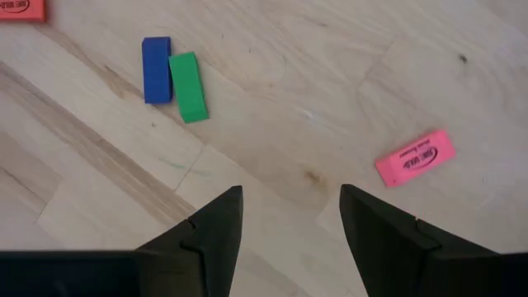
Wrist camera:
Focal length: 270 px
(1) Depth reading at the pink eraser located at (431, 149)?
Solution: I'd estimate 18.7 cm.
(2) I need the distance from the fingertips to the blue eraser located at (157, 81).
Solution: 14.2 cm from the fingertips.
(3) How far do I shift left or right to line up with the red eraser located at (31, 15)?
Solution: It's 18.6 cm to the left.
(4) Figure out the distance from the fingertips to the small green rectangular eraser located at (186, 78).
Solution: Around 12.9 cm to the small green rectangular eraser located at (186, 78).
(5) Teleop check — nudging the hand 20 cm forward, would it still be short of the red eraser located at (31, 15)? Return a boolean.
Solution: false
(6) In the wrist camera's image, what's the vertical gap between the red eraser located at (31, 15) and the gripper's pointing direction?
Solution: You need 8.1 cm up.
(7) To get my fingers lined up with the pink eraser located at (431, 149), which way and how far do I move sideways?
Solution: Close to 10.7 cm to the right.
